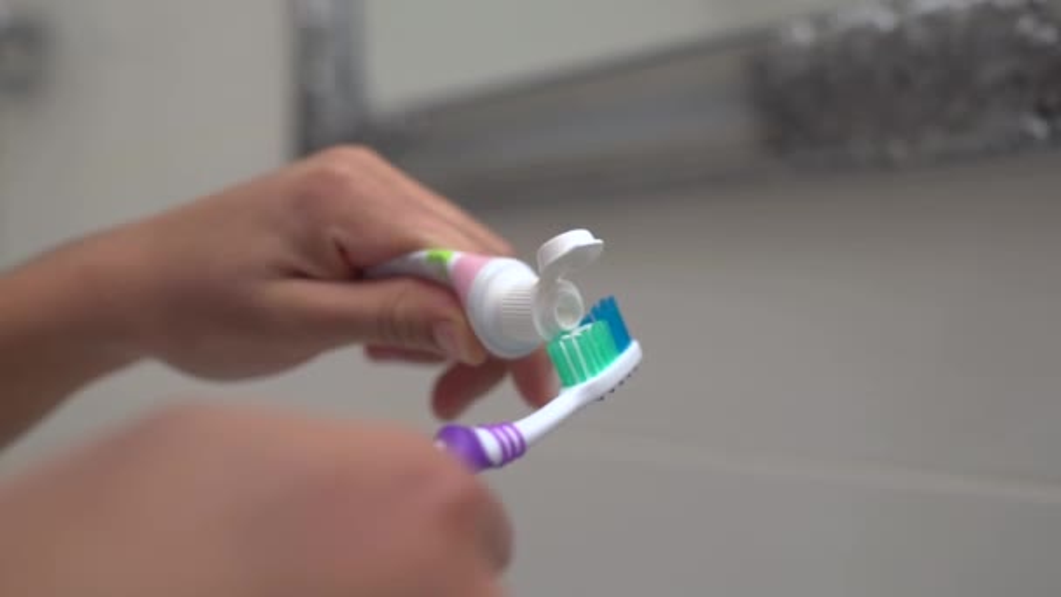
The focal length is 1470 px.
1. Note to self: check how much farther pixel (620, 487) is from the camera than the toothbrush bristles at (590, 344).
191 millimetres
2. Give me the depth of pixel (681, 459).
672 millimetres
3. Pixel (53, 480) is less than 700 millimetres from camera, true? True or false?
True
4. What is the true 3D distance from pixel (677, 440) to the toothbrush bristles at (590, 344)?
187 millimetres
